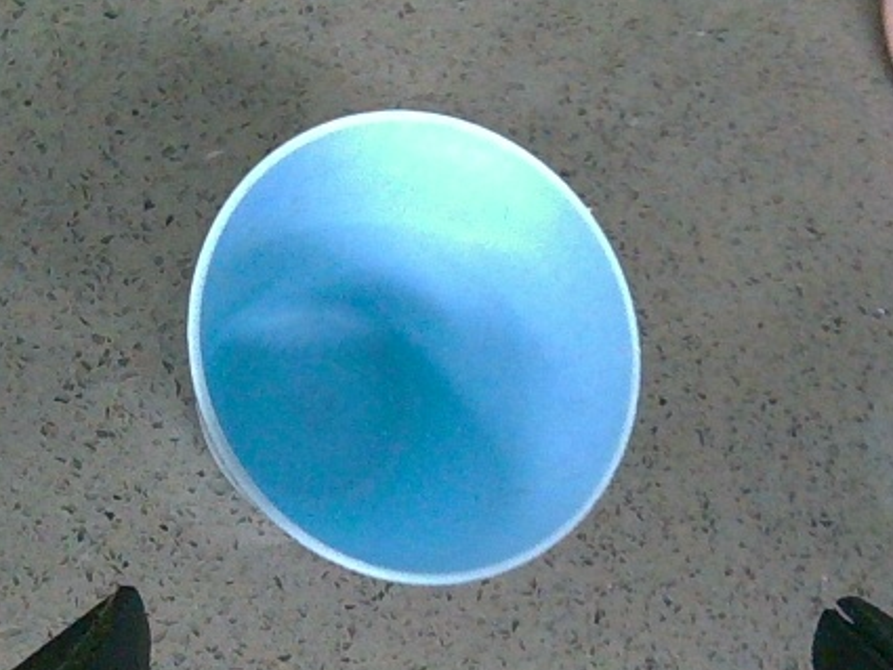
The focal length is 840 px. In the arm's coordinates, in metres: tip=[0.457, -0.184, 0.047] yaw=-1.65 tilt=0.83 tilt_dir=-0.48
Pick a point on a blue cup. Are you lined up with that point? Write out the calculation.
Blue cup: at (412, 335)
Going straight down, the gripper lands at: (251, 626)
Error right in the image: about 0.031 m
Error up in the image: about 0.071 m
Image right, in the arm's axes = (cos(yaw), sin(yaw)) = (cos(-1.65), sin(-1.65)) = (-0.079, -0.997)
Image up, in the arm's axes = (-sin(yaw), cos(yaw)) = (0.997, -0.079)
Move = error right * image right + error up * image up = 0.031 * (-0.079, -0.997) + 0.071 * (0.997, -0.079) = (0.068, -0.037) m
Goal = tip + move = (0.457, -0.184) + (0.068, -0.037) = (0.525, -0.221) m
Distance to move = sqrt(0.068^2 + (-0.037)^2) = 0.077 m
Lined up (within 0.02 m)? 0.077 >= 0.02, so no
